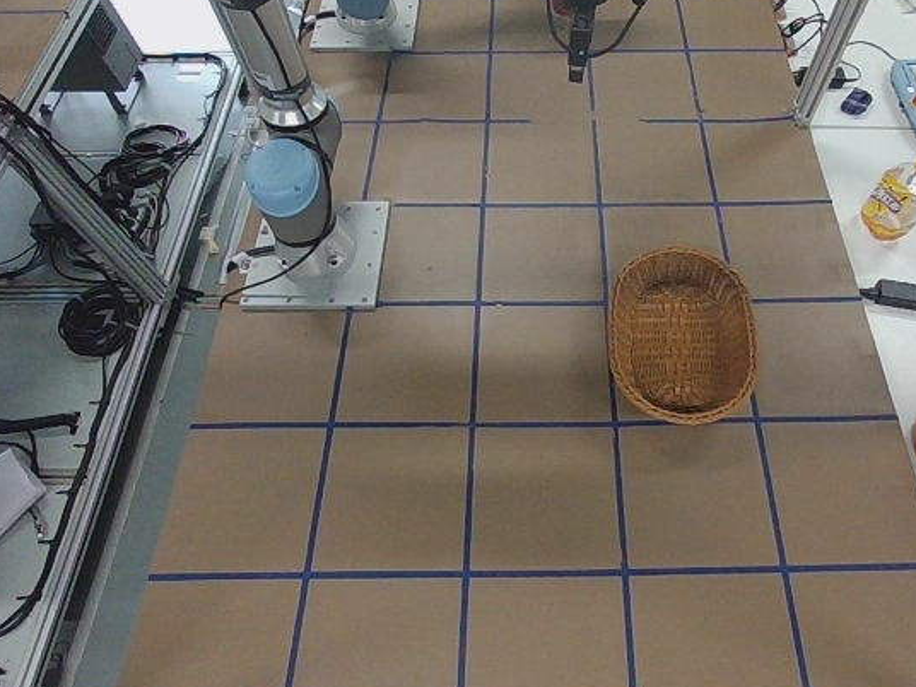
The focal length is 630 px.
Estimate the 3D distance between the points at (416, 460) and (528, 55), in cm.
102.3
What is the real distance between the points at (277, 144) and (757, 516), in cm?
98.1
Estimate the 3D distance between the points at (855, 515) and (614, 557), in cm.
38.4
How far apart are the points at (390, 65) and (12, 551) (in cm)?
154.0
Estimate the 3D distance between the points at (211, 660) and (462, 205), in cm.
88.8
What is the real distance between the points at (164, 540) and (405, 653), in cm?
41.7
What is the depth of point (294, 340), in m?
1.146
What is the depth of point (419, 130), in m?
1.401
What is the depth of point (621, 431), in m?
1.056
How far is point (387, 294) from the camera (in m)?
1.193
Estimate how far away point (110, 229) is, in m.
1.735
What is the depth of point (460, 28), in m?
1.585
